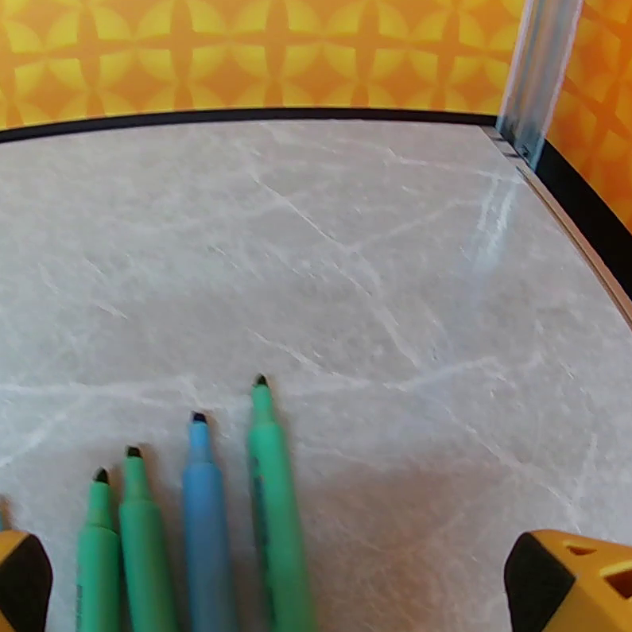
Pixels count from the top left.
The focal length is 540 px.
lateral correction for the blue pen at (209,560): Left
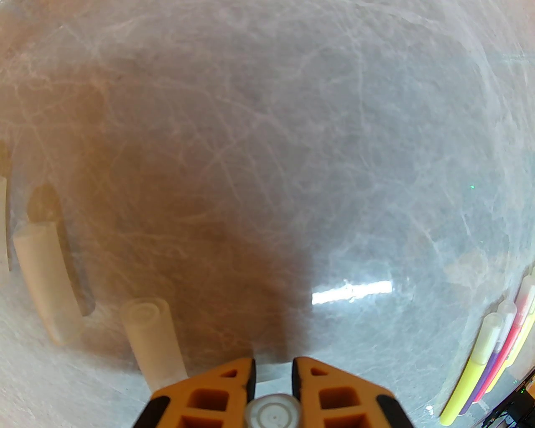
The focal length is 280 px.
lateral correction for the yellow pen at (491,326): Right
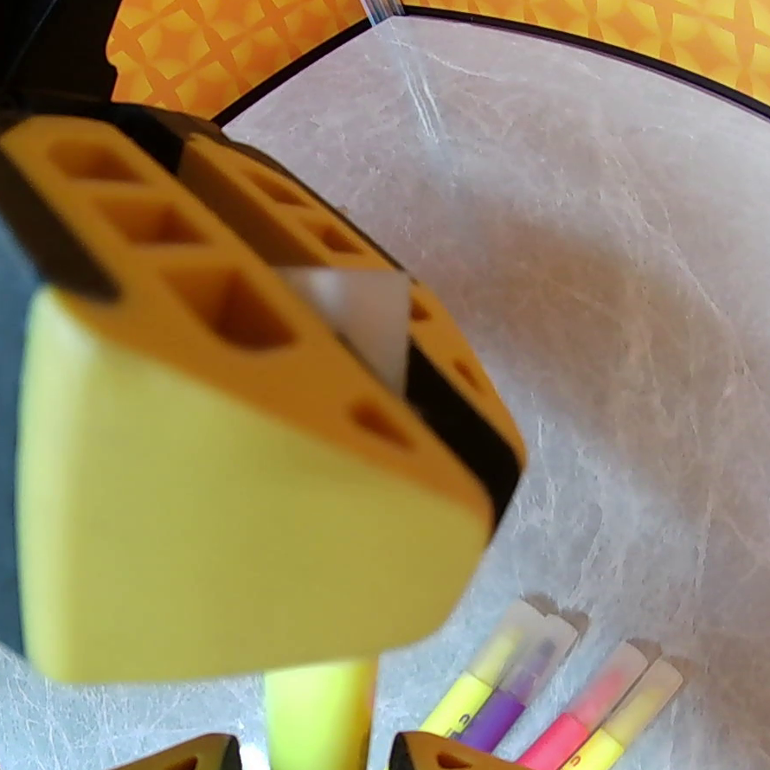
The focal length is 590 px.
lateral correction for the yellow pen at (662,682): Right
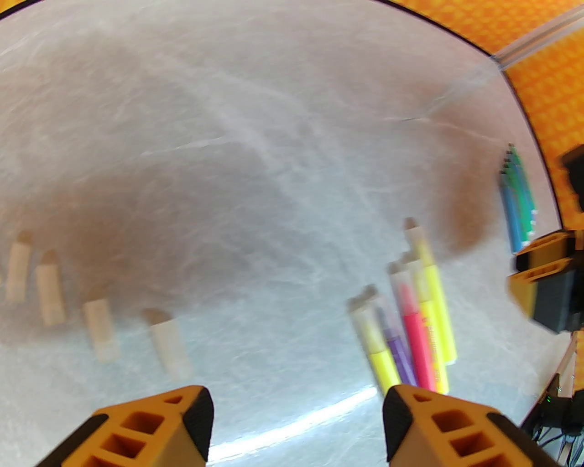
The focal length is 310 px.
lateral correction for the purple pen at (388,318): Right
